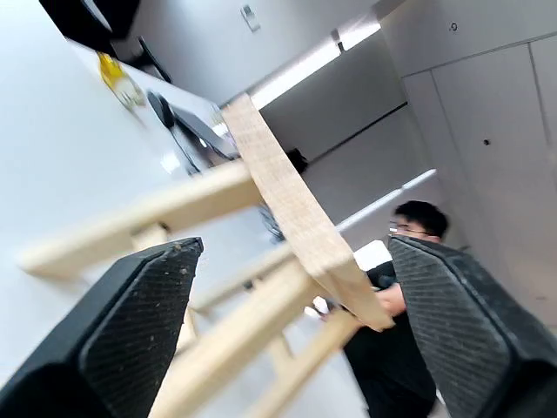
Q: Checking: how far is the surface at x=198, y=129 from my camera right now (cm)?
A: 87.9 cm
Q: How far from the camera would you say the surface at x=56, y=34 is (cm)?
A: 44.2 cm
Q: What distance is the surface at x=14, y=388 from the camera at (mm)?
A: 41 mm
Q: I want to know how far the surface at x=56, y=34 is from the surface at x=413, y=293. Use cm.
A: 66.3 cm
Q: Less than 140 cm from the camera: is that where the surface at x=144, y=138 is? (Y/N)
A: Y
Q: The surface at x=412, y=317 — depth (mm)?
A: 87 mm
